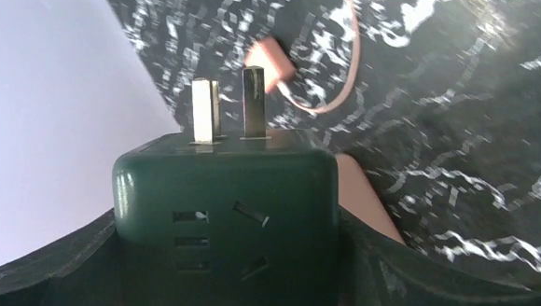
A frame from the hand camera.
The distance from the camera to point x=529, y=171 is 28.5 cm.
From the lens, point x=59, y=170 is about 65.0 cm away.
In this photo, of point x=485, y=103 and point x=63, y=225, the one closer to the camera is point x=485, y=103.
